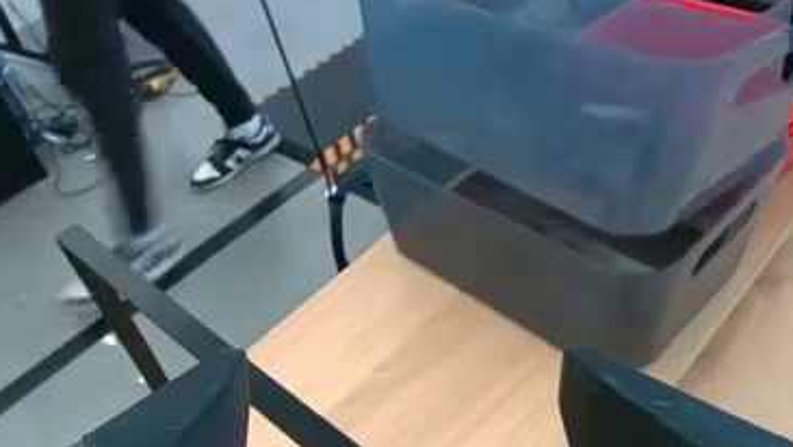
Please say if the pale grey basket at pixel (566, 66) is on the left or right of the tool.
The pale grey basket at pixel (566, 66)? right.
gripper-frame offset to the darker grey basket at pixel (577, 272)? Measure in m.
It's 0.10 m to the right, 0.06 m down and 0.21 m forward.
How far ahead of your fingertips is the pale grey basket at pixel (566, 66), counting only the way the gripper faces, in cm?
19 cm in the pointing direction.
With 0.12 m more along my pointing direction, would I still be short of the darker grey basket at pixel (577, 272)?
yes
